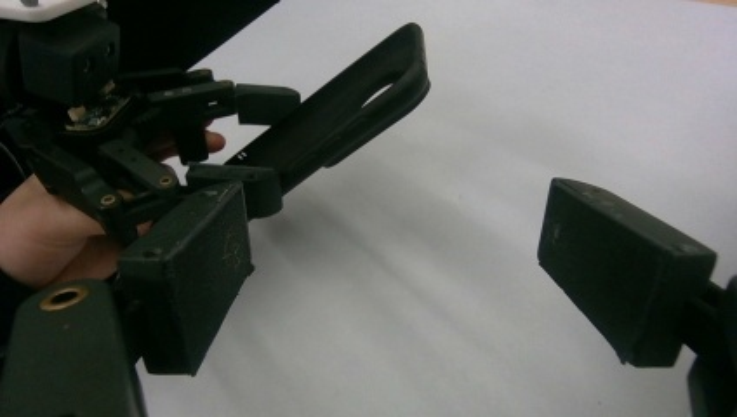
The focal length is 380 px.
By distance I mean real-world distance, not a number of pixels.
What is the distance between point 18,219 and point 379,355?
0.20 metres

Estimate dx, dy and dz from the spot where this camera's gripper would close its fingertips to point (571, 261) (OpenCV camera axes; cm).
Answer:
(3.9, 0.4, -2.3)

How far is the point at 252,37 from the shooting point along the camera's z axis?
0.50 metres

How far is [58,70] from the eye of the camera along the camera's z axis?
16.2cm

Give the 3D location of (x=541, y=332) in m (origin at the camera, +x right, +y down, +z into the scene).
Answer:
(0.090, 0.064, 0.195)

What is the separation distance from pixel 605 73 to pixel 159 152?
315mm

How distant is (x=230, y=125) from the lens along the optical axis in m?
0.39

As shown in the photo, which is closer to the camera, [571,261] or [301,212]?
[571,261]

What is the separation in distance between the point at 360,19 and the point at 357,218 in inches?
10.82

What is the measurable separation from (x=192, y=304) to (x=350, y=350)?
162 mm

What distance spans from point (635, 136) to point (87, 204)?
30.5cm

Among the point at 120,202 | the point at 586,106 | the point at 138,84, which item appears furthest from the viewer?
the point at 586,106

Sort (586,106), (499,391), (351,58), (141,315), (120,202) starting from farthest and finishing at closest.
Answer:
(351,58), (586,106), (499,391), (120,202), (141,315)

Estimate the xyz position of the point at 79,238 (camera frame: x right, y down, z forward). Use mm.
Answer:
(-157, 16, 204)

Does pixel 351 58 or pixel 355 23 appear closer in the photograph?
pixel 351 58

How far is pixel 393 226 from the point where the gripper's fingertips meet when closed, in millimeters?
147

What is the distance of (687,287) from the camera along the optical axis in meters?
0.07

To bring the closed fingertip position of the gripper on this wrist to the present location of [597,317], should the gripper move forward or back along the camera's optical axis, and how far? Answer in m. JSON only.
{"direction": "back", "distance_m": 0.031}

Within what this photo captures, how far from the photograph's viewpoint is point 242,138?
0.37 meters

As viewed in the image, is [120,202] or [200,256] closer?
[200,256]

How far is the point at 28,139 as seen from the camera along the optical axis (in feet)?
0.55

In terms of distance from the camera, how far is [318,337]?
231 mm

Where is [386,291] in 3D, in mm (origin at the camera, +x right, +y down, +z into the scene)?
(12, 51, 234)

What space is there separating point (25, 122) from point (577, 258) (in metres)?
0.22

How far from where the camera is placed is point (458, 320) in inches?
8.32

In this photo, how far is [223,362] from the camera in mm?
241

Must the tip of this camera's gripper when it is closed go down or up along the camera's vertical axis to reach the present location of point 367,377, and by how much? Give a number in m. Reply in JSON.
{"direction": "down", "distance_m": 0.085}
